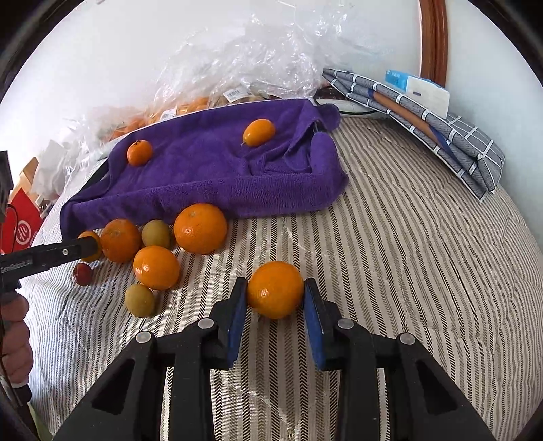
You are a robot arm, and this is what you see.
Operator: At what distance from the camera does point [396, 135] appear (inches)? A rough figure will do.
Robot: 10 inches
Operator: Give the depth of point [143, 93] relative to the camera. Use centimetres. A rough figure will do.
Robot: 37 centimetres
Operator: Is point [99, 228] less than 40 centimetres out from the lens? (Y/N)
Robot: Y
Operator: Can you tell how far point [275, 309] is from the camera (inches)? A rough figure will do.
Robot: 4 inches
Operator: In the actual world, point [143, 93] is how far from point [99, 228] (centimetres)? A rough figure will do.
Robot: 40 centimetres
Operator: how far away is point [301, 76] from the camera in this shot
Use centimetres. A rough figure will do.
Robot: 27 centimetres
